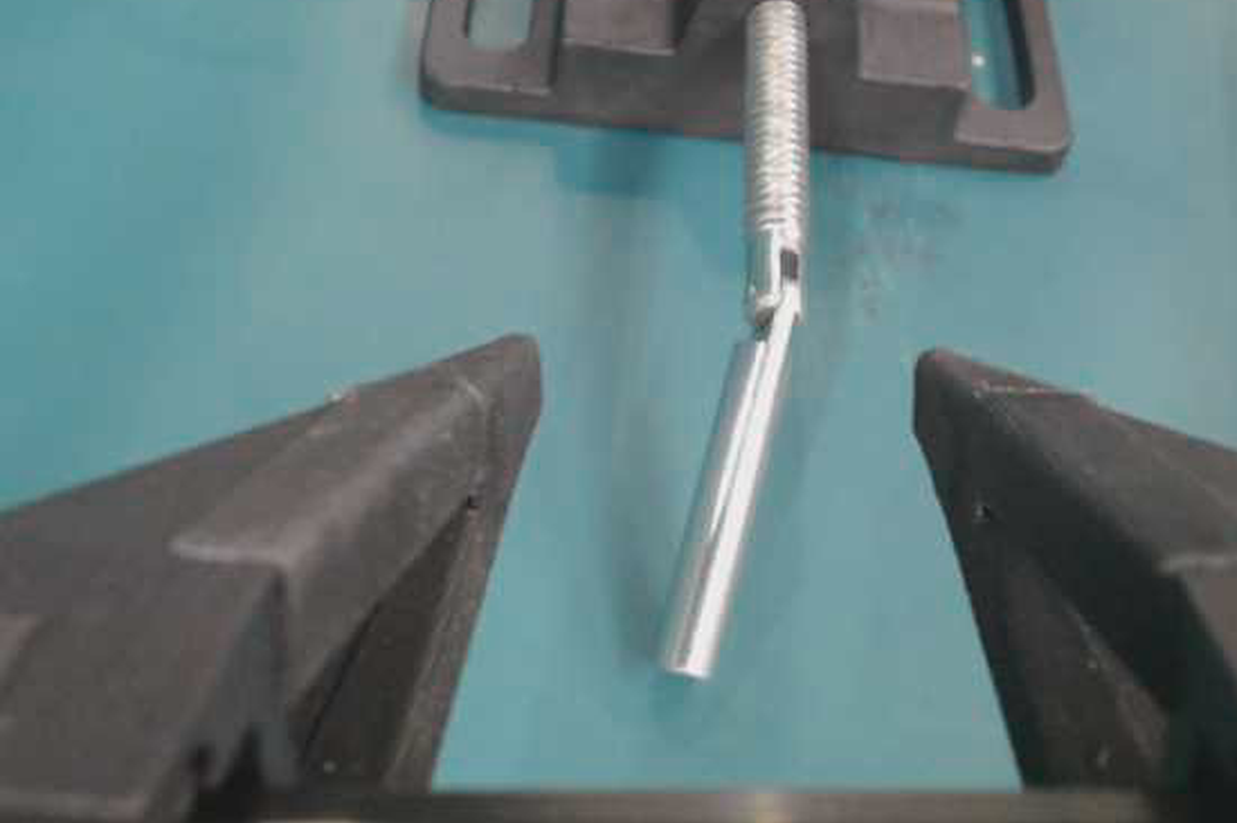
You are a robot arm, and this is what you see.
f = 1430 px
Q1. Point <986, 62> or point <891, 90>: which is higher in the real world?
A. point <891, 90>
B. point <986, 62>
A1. A.

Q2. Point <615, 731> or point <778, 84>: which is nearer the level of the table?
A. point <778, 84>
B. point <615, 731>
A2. B.

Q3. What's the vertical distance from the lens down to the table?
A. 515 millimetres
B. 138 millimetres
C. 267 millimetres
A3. C.

